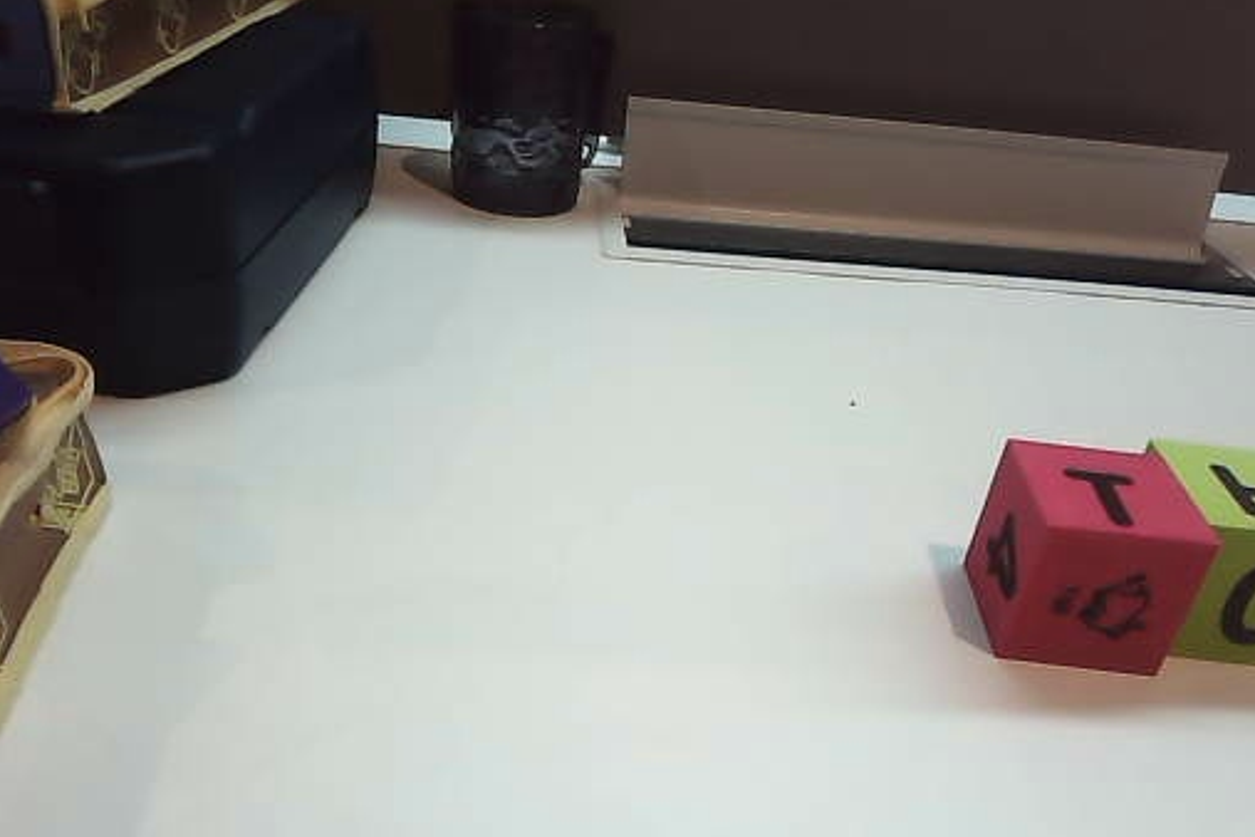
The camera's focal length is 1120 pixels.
(1) Compared with 0.04 m, is the pinkish-red block at [1090, 555] wider?
Solution: Yes
(2) Left or right: in which direction does the pinkish-red block at [1090, 555] need to move to be horizontally centred, with the camera kept still?
Solution: Left
